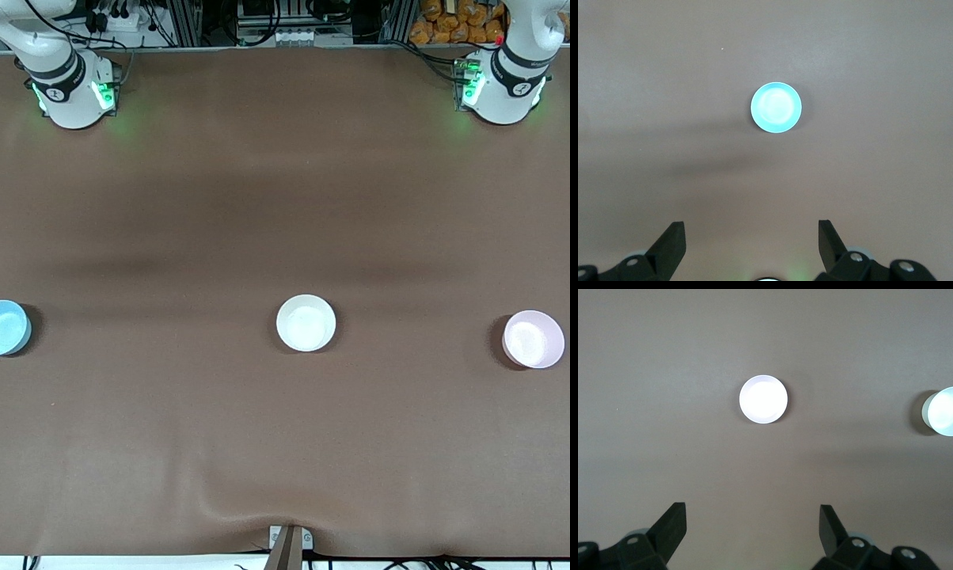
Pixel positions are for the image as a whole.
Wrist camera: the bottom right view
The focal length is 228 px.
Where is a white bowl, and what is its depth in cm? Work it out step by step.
Position in the image: (939, 410)
Endpoints: (936, 392), (936, 432)
Span in the image = 432 - 392 = 40 px
Physical span ≈ 9.7 cm
Distance from the camera = focal length × physical span / span in the image = 228 × 9.7 / 40 = 55.3 cm
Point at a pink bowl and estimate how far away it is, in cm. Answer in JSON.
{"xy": [762, 400], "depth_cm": 59.7}
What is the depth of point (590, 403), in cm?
63.5
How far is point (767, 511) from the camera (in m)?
0.646
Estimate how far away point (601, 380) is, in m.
0.624
